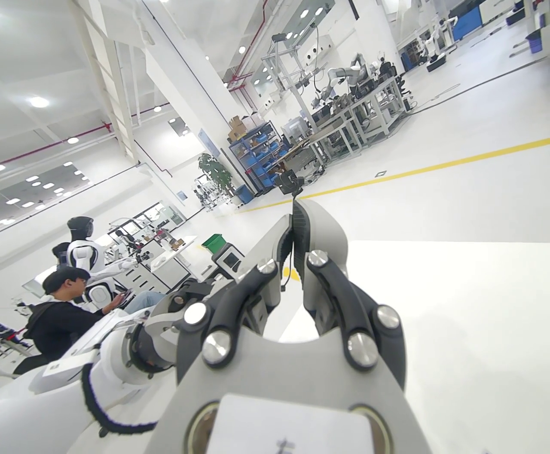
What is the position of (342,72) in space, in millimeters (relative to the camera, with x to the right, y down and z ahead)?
(805, -2212, 3025)

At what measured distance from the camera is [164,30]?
3733mm

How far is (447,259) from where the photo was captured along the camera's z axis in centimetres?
35.6

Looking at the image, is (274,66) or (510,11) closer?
(274,66)

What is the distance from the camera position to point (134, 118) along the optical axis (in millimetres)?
5678

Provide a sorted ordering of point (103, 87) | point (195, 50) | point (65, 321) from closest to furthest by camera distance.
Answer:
point (65, 321) < point (195, 50) < point (103, 87)

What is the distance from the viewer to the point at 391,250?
0.45 m

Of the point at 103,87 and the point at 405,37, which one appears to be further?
the point at 405,37

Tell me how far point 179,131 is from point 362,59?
18.040 ft

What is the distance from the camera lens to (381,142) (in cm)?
331.2

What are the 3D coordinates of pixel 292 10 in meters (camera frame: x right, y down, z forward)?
(0.028, -5.611, 5.344)

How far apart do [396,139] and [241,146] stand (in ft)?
10.16

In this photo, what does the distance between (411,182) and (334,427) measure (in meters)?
2.21

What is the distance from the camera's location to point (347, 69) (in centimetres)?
304.9

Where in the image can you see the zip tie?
[290,270]

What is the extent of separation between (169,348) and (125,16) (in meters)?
5.31

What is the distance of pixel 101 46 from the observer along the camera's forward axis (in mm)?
3664

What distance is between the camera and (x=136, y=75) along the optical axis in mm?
4534
